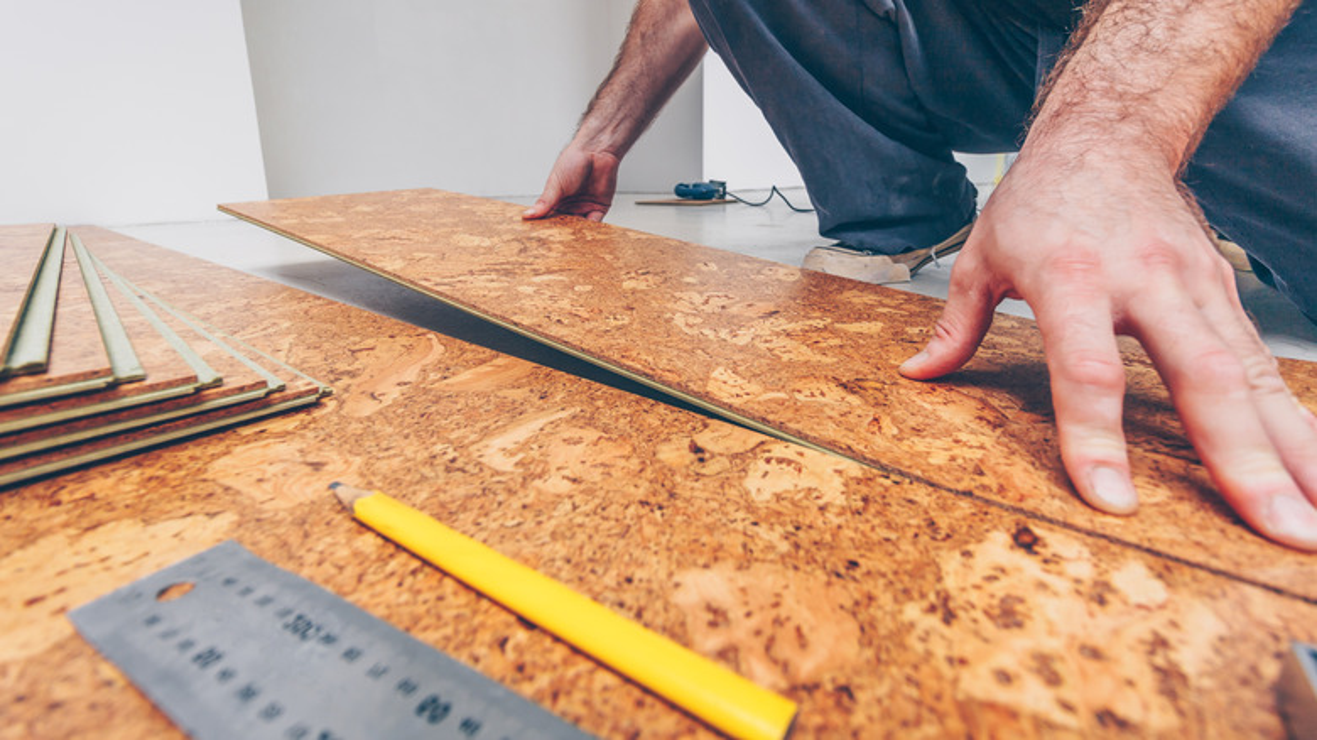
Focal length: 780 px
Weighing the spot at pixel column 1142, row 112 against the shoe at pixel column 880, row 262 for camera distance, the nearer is the spot at pixel column 1142, row 112.
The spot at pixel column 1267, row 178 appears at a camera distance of 72.0 cm.
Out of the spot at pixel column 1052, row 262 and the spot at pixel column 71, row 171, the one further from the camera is the spot at pixel column 71, row 171.
